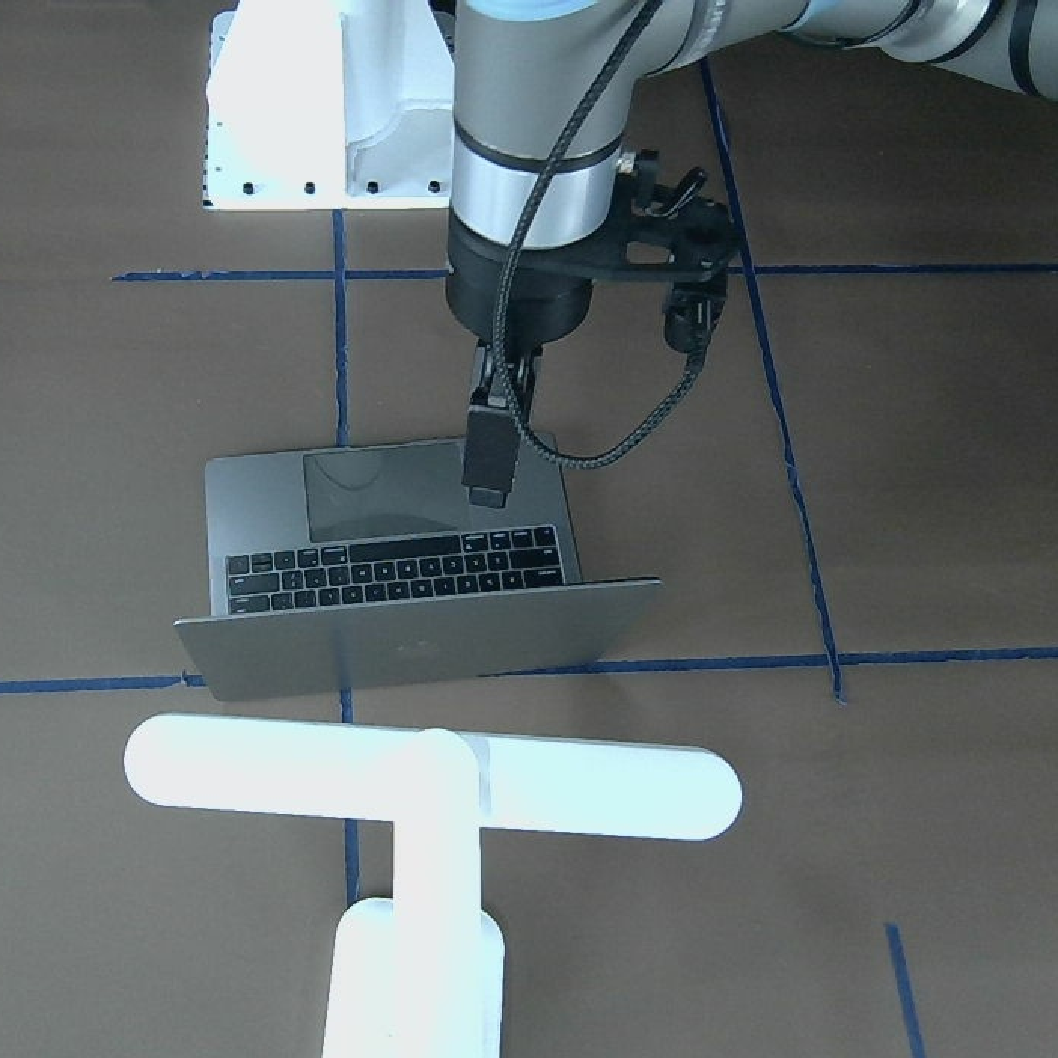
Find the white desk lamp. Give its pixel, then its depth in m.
(415, 990), 0.422 m
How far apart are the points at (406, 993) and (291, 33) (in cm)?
83.3
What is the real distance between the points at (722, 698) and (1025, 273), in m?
0.567
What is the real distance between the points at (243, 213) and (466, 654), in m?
0.495
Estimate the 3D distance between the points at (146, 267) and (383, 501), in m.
0.337
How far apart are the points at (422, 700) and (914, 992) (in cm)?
41.6
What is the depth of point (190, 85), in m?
1.084
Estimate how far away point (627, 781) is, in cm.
46.4
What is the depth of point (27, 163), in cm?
103.4
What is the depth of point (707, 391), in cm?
96.2
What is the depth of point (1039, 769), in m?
0.829
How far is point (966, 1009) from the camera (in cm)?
75.2
